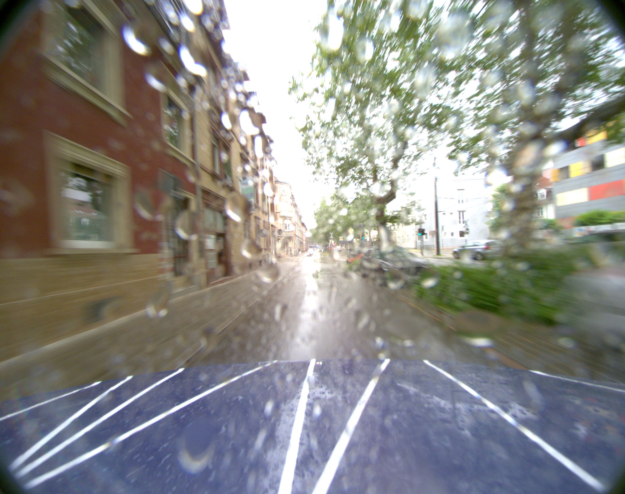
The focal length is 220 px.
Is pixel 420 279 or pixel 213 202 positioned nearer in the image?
pixel 420 279

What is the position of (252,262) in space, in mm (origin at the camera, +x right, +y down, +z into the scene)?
(-4179, 867, 14890)

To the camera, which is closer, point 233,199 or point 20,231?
point 20,231

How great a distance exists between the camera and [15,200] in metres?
3.26

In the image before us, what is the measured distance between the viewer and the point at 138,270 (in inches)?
214

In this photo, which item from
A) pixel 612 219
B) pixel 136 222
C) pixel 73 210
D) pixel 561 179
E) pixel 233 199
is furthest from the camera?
pixel 561 179

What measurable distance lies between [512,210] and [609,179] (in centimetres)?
2800

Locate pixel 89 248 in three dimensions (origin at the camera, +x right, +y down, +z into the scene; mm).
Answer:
(-4630, -15, 4535)

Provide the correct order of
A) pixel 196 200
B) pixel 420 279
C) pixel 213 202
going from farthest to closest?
1. pixel 213 202
2. pixel 196 200
3. pixel 420 279

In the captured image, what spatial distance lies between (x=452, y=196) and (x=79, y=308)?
5056cm

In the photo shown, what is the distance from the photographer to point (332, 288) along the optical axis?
10773 mm

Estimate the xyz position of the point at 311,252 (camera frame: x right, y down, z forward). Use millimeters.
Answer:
(-475, 741, 46677)

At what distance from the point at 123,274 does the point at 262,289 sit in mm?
4953

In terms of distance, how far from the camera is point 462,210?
1661 inches

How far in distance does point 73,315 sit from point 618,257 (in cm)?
1615

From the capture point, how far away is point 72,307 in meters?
3.93

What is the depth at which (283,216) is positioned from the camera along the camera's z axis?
38588 millimetres

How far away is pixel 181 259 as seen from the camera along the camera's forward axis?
7615 millimetres

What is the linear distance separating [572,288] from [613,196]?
92.6 ft

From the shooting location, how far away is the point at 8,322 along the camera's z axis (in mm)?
3107

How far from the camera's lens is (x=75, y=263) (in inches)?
156

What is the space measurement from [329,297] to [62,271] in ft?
23.3
